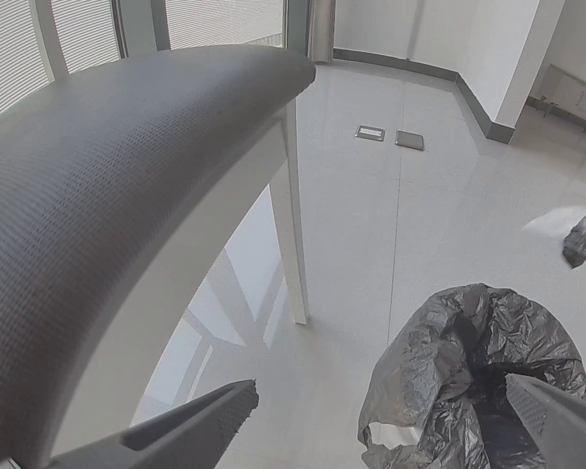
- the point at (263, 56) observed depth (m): 0.19
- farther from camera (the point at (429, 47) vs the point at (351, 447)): point at (429, 47)
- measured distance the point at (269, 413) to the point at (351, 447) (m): 0.15
